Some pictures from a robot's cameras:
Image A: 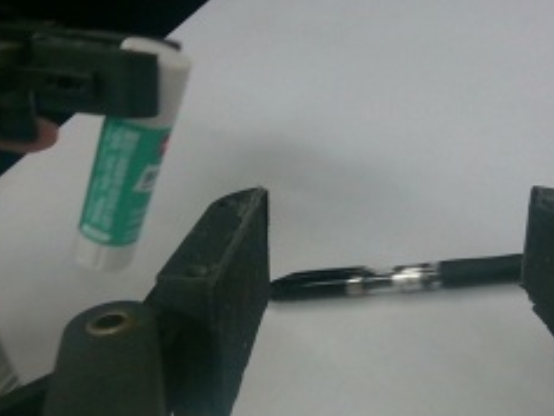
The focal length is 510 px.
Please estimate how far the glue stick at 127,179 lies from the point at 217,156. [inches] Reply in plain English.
I get 6.4 in.

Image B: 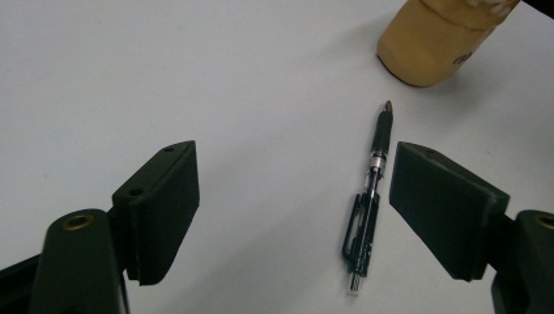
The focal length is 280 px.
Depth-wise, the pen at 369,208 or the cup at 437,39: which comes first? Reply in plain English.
The pen is closest.

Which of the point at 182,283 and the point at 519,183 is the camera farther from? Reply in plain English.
My answer is the point at 519,183.

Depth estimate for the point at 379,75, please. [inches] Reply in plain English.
9.9 in from the camera.

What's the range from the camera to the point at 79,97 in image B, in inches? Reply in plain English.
The camera is 7.3 in from the point at 79,97 in image B.

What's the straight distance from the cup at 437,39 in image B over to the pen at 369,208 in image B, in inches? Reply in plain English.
Estimated: 5.6 in.

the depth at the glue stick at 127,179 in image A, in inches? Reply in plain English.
I'd estimate 8.2 in.

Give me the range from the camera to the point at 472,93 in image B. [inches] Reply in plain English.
About 10.2 in from the camera.

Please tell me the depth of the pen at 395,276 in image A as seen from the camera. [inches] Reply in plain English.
Close to 8.8 in.

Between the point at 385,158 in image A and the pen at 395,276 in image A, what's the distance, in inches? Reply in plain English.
Around 3.3 in.

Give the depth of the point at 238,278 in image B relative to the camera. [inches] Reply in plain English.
It's about 5.8 in away.

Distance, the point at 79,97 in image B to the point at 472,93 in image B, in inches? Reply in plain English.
roughly 12.6 in

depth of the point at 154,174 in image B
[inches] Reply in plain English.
The point at 154,174 in image B sits about 3.1 in away.

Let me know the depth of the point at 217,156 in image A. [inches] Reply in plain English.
Roughly 14.5 in.

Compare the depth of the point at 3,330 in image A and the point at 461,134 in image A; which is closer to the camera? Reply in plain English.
the point at 461,134 in image A

